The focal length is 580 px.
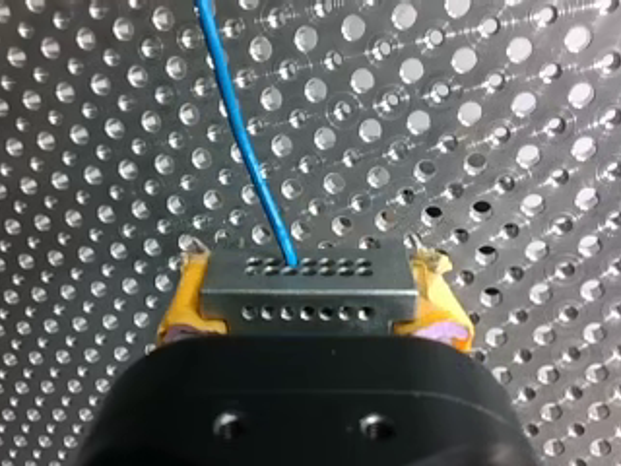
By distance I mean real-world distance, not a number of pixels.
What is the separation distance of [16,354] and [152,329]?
3.90 inches

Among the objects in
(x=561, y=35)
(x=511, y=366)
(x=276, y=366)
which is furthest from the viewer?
(x=511, y=366)

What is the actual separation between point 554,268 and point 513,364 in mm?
49

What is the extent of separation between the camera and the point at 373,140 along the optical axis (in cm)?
24.6

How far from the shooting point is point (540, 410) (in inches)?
10.50

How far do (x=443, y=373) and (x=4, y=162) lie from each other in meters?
0.290

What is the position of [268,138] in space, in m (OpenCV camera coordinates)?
(-0.018, -0.042, 0.259)

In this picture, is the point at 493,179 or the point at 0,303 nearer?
the point at 493,179

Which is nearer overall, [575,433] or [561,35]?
[561,35]

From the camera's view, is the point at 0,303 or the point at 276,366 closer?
the point at 276,366

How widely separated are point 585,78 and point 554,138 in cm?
2.4

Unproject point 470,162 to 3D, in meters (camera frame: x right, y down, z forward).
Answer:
(0.065, -0.029, 0.239)

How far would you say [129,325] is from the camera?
1.042ft

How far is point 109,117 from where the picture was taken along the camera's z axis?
27.8 centimetres

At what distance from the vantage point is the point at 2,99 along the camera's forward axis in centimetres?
29.4

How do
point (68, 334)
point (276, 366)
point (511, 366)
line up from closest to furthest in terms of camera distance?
point (276, 366) → point (511, 366) → point (68, 334)

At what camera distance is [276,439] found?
0.071 m

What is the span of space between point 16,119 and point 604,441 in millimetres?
318

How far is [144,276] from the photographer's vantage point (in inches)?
11.95

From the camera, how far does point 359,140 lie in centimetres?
24.8

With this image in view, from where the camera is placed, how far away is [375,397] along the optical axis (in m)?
0.077

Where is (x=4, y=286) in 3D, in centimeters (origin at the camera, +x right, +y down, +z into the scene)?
(-17.4, 3.0, 33.3)

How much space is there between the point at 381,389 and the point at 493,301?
0.634 feet
